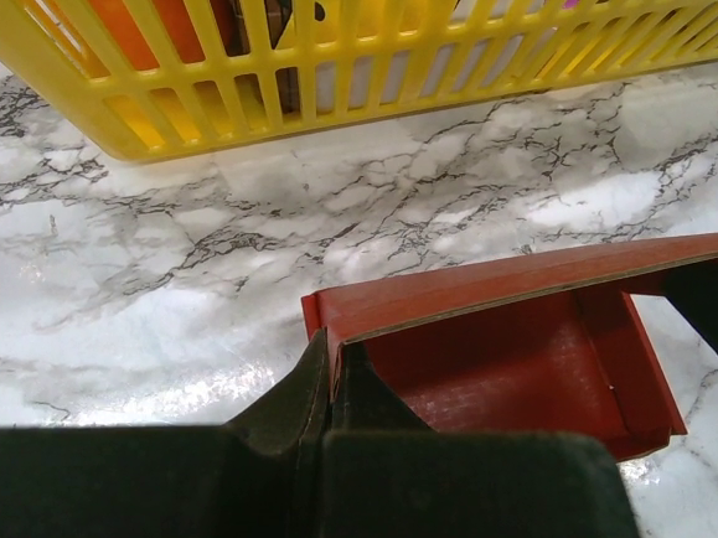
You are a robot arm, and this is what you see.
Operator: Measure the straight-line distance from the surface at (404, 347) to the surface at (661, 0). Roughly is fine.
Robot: approx. 17 centimeters
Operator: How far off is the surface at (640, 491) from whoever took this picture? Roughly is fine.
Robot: approx. 20 centimeters
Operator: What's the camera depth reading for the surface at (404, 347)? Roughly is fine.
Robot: approx. 20 centimeters
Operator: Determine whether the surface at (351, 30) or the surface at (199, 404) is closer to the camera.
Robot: the surface at (351, 30)
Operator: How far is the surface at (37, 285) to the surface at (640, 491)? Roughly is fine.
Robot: approx. 27 centimeters
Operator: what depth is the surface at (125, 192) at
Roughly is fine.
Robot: approx. 22 centimeters
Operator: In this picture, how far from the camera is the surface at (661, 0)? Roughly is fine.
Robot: approx. 19 centimeters
